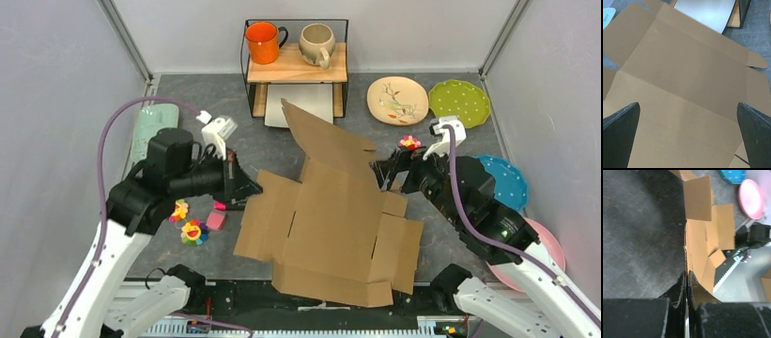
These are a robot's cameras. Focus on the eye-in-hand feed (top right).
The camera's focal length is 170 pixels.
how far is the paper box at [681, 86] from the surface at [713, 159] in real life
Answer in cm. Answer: 14.2 cm
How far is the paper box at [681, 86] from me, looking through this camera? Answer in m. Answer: 0.317 m
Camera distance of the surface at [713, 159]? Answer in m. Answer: 0.305 m
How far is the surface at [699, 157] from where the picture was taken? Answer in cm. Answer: 30.1 cm
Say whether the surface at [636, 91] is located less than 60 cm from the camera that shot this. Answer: Yes
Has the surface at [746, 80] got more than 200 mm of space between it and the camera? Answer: Yes
